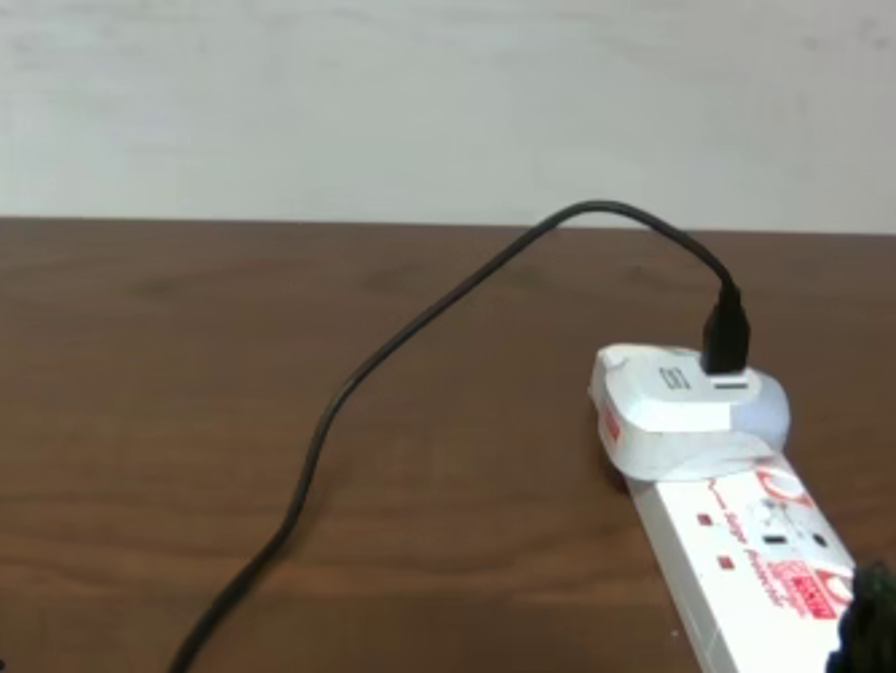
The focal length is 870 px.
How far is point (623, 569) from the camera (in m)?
0.33
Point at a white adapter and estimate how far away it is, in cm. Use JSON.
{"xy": [755, 564], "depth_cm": 30.1}
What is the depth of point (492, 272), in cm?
52.9
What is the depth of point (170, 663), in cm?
29.3
